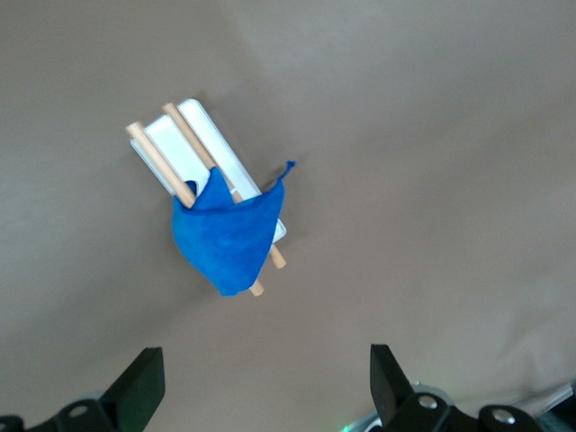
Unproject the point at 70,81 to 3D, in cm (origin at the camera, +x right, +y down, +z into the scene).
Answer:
(-28.3, -17.8, 44.5)

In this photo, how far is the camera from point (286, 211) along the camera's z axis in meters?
0.546

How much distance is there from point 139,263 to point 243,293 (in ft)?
0.543

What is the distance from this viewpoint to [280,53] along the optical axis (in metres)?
0.490

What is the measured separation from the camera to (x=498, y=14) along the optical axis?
542mm

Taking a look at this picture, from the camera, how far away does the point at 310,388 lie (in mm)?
632

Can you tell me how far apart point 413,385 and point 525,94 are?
56.8cm

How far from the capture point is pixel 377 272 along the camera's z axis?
60.6 centimetres

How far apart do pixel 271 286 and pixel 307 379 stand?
0.647ft

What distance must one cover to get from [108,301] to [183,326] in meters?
0.118

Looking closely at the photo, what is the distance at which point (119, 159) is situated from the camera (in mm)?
478

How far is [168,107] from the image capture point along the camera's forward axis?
378 millimetres

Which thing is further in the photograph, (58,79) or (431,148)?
(431,148)

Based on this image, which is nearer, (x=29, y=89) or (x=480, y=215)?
(x=29, y=89)

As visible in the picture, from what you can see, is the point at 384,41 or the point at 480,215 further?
the point at 480,215

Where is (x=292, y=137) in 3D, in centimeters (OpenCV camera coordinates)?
(0.2, -12.3, 52.1)

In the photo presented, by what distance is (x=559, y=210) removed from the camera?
659 mm

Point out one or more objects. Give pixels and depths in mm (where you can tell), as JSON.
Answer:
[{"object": "rack", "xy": [208, 139]}, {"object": "towel", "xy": [227, 236], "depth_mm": 389}]
